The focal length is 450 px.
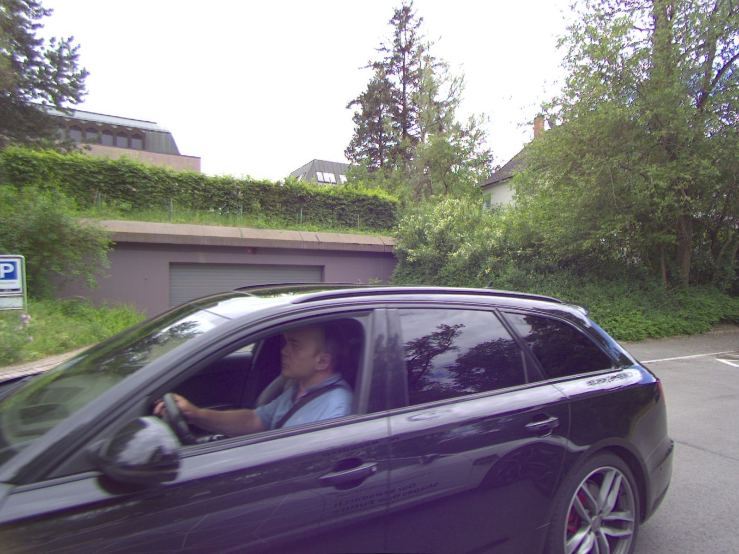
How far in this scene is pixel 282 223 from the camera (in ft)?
60.1

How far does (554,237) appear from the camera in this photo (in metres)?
12.8

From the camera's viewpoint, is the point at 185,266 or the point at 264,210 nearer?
the point at 185,266

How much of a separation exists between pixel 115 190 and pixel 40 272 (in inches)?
177

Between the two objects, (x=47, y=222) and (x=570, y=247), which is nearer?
(x=47, y=222)

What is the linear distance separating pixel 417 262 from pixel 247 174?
7.45 meters

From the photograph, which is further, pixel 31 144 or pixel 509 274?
pixel 31 144

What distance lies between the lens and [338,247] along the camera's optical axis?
18.5 meters

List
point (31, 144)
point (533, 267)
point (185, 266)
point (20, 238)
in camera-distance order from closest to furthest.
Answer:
point (20, 238)
point (533, 267)
point (185, 266)
point (31, 144)

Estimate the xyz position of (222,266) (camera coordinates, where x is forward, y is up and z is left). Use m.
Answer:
(16.59, 0.38, 5.28)

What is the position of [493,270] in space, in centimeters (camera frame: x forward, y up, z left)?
(1444, 19, -397)

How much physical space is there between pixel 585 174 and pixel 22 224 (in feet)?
46.9

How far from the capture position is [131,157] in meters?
16.2

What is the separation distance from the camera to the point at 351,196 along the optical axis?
20.2 meters

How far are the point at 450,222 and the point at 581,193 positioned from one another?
659 centimetres

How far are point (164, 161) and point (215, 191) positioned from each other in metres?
1.94

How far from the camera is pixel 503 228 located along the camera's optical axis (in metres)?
14.8

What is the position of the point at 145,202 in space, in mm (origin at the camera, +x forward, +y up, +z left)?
(16546, 2562, 7973)

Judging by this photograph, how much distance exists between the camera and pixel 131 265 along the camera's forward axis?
14937 millimetres

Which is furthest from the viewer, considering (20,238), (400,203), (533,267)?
(400,203)

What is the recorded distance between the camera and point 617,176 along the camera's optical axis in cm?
1384

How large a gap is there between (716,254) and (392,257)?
11517 millimetres

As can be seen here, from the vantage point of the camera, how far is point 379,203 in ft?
68.5
